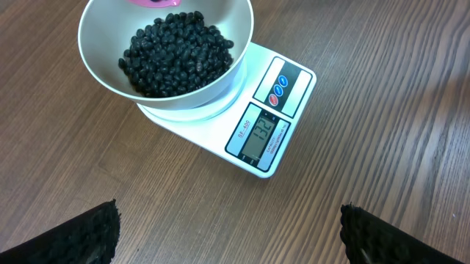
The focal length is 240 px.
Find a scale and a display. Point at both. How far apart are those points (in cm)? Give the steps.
Scale: pixel (240, 125), depth ≈ 27.9 cm
Display: pixel (263, 127), depth ≈ 28.1 cm
Difference in the image plane ≈ 2.7 cm
Depth difference = 28.1 - 27.9 = 0.2 cm
Straight-line distance = sqrt(difference in the image plane^2 + depth difference^2) = sqrt(2.7^2 + 0.2^2) = 2.7 cm
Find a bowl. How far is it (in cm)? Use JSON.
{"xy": [113, 17], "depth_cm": 25.8}
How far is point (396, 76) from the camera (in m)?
0.32
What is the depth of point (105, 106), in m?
0.31
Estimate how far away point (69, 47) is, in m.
0.34
